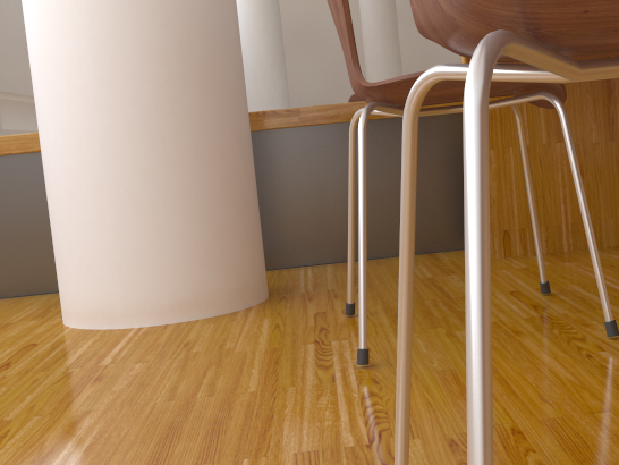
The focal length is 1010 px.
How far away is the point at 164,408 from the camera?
4.30ft

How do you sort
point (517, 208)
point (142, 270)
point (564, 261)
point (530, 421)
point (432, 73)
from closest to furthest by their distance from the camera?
point (432, 73)
point (530, 421)
point (142, 270)
point (564, 261)
point (517, 208)

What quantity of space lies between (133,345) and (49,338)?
0.82 ft

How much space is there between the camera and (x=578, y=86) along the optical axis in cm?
234

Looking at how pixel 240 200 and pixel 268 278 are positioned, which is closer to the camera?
pixel 240 200

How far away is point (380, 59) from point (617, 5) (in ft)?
37.2

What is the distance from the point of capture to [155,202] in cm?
194

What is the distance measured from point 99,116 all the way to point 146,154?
11 centimetres

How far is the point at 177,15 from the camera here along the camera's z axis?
6.34ft

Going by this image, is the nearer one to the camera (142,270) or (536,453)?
(536,453)

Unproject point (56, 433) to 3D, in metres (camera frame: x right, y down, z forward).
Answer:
(-0.31, 0.24, 1.25)

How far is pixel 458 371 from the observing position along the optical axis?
133cm

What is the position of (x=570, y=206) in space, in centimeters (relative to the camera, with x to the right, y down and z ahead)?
(62, -6, 237)

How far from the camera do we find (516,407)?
1131 millimetres

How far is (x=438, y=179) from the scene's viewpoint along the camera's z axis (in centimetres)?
261

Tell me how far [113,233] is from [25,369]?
361 millimetres

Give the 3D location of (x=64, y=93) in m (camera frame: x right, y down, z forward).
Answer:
(-0.47, -0.26, 1.95)

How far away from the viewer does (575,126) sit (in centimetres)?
235

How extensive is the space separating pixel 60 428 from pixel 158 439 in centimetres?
17

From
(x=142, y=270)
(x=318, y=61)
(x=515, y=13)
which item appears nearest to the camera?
(x=515, y=13)

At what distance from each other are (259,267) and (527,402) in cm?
102

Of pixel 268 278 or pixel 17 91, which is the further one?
pixel 17 91

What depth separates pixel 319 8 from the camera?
13291 mm
